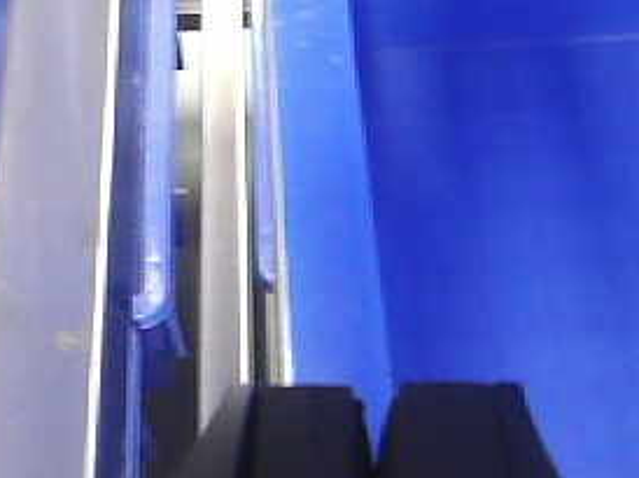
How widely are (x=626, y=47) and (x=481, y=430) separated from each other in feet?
1.139

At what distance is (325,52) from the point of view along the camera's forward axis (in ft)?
0.747

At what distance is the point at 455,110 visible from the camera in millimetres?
415

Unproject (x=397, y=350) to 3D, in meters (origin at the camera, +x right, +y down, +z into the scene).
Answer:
(0.025, 0.035, 0.366)

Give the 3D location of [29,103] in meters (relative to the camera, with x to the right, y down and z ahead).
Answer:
(-0.096, -0.045, 0.379)

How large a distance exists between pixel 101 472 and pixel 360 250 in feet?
0.482

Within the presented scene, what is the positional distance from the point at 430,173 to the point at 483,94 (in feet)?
0.138

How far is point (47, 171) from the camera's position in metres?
0.365

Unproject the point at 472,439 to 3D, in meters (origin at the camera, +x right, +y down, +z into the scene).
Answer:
(0.014, 0.018, 0.105)

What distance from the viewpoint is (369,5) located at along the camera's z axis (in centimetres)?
40.1

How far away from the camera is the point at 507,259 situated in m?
0.382

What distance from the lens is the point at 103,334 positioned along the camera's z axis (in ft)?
1.117

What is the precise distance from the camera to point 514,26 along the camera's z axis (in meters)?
0.418

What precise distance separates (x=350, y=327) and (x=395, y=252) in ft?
0.625

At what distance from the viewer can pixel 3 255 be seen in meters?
0.346

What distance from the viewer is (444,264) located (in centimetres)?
38.1
